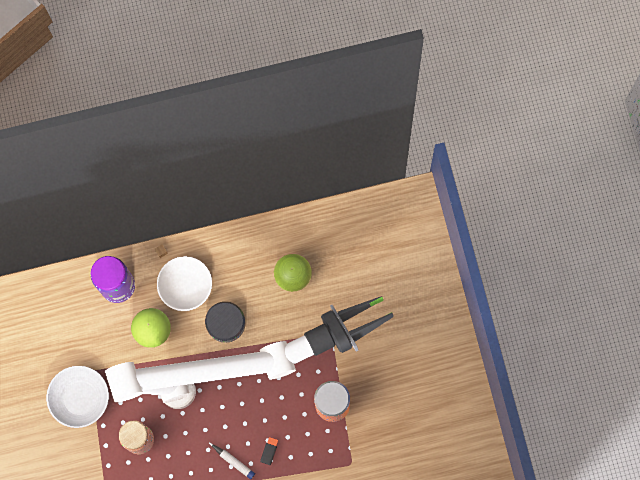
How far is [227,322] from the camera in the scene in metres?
3.450

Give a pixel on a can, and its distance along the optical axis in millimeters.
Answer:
(225, 322), 3450 millimeters

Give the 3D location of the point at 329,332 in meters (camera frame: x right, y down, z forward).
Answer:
(0.019, 0.185, 3.256)

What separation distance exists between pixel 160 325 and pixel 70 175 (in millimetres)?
443

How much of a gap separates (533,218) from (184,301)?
52.61 inches

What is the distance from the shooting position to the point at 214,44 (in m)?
4.603

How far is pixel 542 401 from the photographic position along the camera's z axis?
4.372 metres

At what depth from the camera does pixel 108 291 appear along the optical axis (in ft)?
11.054

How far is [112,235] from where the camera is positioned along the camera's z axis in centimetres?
423.5

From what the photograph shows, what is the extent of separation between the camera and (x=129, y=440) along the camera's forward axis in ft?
10.900

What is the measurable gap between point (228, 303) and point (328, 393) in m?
0.303

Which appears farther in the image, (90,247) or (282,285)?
(90,247)

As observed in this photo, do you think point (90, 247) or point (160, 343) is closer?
point (160, 343)

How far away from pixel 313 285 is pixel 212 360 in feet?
1.291

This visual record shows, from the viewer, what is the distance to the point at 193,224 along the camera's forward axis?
4333 millimetres

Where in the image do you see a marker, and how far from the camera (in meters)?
(234, 462), 3.405 meters

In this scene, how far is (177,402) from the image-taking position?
3416 millimetres

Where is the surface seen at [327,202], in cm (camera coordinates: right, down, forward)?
(1.6, -8.2, 353.8)
